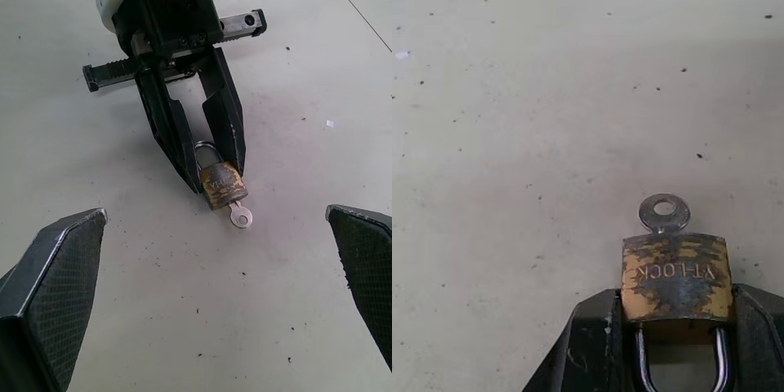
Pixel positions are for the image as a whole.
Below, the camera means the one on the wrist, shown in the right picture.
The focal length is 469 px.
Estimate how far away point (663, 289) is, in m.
0.091
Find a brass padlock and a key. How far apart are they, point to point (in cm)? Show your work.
Brass padlock: pixel (677, 279), depth ≈ 9.2 cm
Key: pixel (665, 211), depth ≈ 10.8 cm
Offset in the image plane ≈ 1.5 cm
Depth offset = 10.8 - 9.2 = 1.6 cm
Distance = √(offset in the image plane² + depth offset²) = √(1.5² + 1.6²) = 2.2 cm
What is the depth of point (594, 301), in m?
0.089
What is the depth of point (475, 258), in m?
0.114
